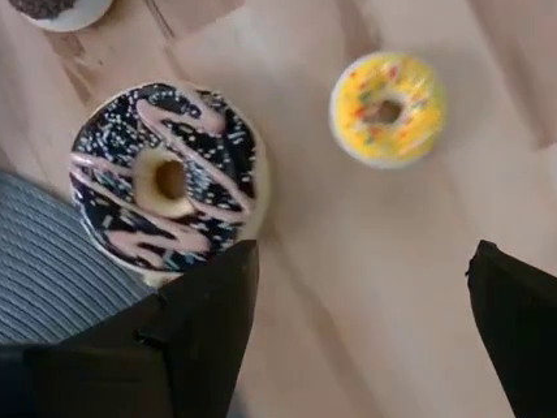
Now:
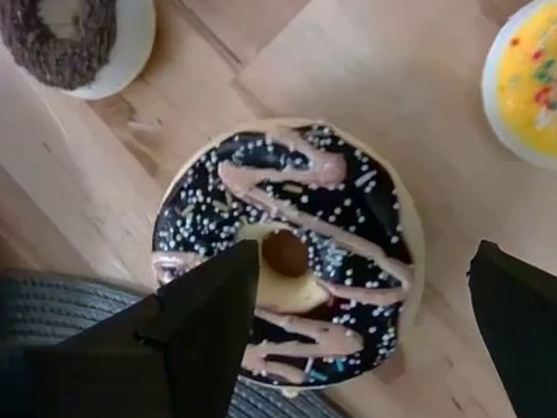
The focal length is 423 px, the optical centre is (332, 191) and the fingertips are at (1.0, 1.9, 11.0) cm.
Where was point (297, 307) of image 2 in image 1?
[169, 214]
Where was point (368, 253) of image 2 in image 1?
[226, 185]
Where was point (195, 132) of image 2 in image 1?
[126, 76]
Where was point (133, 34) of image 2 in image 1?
out of view
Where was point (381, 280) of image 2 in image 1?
[231, 204]
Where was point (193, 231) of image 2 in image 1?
[107, 142]
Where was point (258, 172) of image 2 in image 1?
[164, 112]
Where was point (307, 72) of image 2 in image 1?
[219, 56]
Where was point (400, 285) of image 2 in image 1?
[242, 211]
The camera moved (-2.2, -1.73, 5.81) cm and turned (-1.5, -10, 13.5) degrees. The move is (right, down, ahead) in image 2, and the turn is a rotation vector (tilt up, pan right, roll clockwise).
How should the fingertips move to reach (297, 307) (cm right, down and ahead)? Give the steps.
Same point in image 1: (169, 214)
Lens distortion: small
With the camera's turn undone = (169, 214) rotated by (1.5, 10, -13.5) degrees = (257, 229)
Parallax in y = 229 − 307 = -78 px
Pixels from centre = 229 − 191 = 38 px
Depth = (focal length × move down − pixels from centre × move ahead) ÷ parallax = (423 × (-1.73) − 38 × 5.81) ÷ (-78) = (-731.79 − 220.78) ÷ (-78) = -952.57 ÷ (-78) = 12.2 cm
Right of the camera = (x − centre x) × depth ÷ focal length = (297 − 332) × 12.2 ÷ 423 = -1.0 cm
Down from the camera = (y − centre y) × depth ÷ focal length = (307 − 191) × 12.2 ÷ 423 = 3.3 cm
From the fingertips = (right, down, depth) − fingertips = (-1.0, 3.3, 12.2) − (1.0, 1.9, 11.0) = (-2.0, 1.4, 1.2) cm
Between the fingers? maybe
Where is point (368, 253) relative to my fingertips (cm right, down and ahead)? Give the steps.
Same point in image 1: (226, 185)
Lens distortion: small
With the camera's turn undone = (226, 185) rotated by (1.5, 10, -13.5) degrees = (301, 190)
Parallax in x = 301 − 368 = -67 px
Pixels from centre = 301 − 332 = -31 px
Depth = (focal length × move right − pixels from centre × move ahead) ÷ parallax = (423 × (-2.2) − (-31) × 5.81) ÷ (-67) = (-930.6 − (-180.11)) ÷ (-67) = -750.49 ÷ (-67) = 11.2 cm
Right of the camera = (x − centre x) × depth ÷ focal length = (368 − 332) × 11.2 ÷ 423 = 1.0 cm
Down from the camera = (y − centre y) × depth ÷ focal length = (253 − 191) × 11.2 ÷ 423 = 1.6 cm
From the fingertips = (right, down, depth) − fingertips = (1.0, 1.6, 11.2) − (1.0, 1.9, 11.0) = (0.0, -0.3, 0.2) cm
Between the fingers? yes
